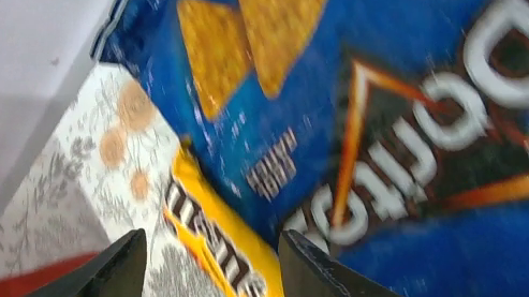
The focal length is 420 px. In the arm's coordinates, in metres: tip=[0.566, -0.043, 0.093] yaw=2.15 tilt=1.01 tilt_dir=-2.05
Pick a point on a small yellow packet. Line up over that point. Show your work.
Small yellow packet: pixel (237, 258)
Going straight down, the gripper lands at: (296, 222)
Gap right in the image ≈ -0.023 m
Gap up in the image ≈ -0.017 m
Image right, in the arm's axes = (cos(yaw), sin(yaw)) = (cos(2.15), sin(2.15)) = (-0.547, 0.837)
Image up, in the arm's axes = (-sin(yaw), cos(yaw)) = (-0.837, -0.547)
Move = gap right * image right + gap up * image up = -0.023 * (-0.547, 0.837) + (-0.017) * (-0.837, -0.547) = (0.027, -0.010) m
New position = tip + move = (0.566, -0.043) + (0.027, -0.010) = (0.593, -0.053) m
Length of the move = sqrt(0.027^2 + (-0.010)^2) = 0.029 m
Lined up already (within 0.02 m)? 0.029 >= 0.02, so no
